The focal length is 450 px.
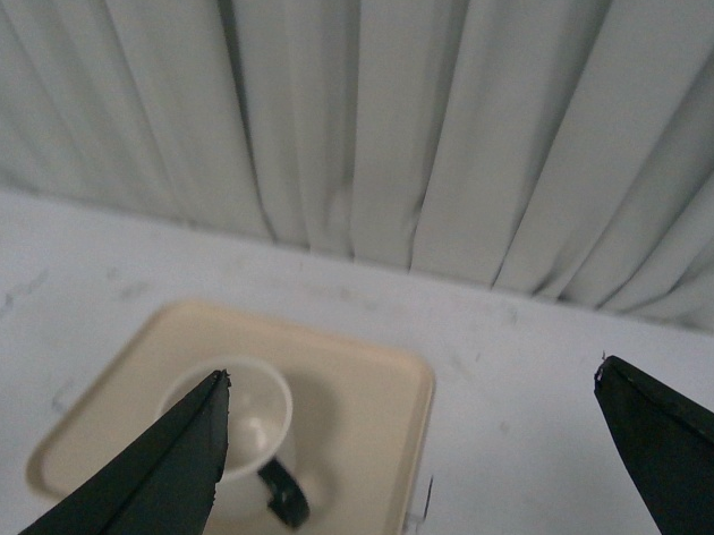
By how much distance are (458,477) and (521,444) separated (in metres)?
0.070

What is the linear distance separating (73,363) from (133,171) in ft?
0.772

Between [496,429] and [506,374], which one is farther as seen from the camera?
[506,374]

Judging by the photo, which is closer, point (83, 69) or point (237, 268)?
point (83, 69)

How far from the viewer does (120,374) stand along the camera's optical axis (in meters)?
0.441

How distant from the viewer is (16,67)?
48.9 centimetres

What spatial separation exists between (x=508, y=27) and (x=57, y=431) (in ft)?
1.600

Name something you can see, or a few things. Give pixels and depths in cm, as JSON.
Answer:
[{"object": "mug", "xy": [248, 432], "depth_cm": 39.7}, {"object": "plate", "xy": [358, 392], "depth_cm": 44.0}]

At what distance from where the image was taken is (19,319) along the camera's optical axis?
0.498m

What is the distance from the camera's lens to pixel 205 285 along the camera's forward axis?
1.831 ft

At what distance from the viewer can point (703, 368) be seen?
472mm

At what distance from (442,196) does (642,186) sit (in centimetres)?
17.4

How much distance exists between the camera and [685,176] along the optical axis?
0.377 meters

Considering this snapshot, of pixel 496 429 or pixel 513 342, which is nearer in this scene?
pixel 496 429

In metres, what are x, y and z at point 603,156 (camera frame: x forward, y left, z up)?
(0.367, -0.202, 0.090)

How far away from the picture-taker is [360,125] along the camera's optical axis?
406 millimetres

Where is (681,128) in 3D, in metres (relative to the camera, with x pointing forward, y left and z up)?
(0.354, -0.257, 0.110)

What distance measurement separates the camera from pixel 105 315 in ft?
1.669
